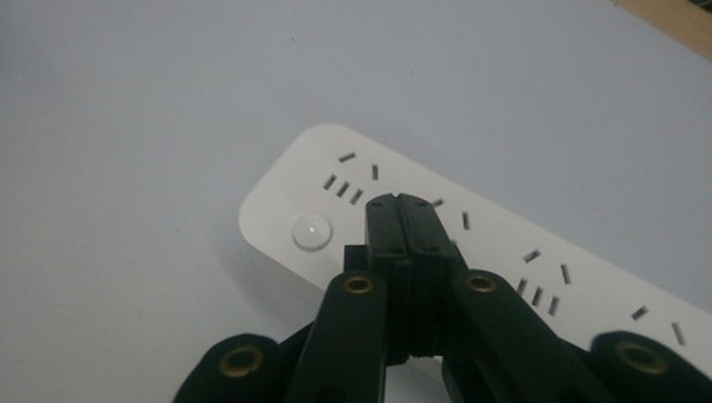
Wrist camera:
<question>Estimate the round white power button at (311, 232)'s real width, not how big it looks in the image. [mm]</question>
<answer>The real-world width of the round white power button at (311, 232) is close to 14 millimeters.</answer>
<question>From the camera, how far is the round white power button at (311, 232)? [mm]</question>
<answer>The distance between the camera and the round white power button at (311, 232) comes out to 137 millimeters.</answer>
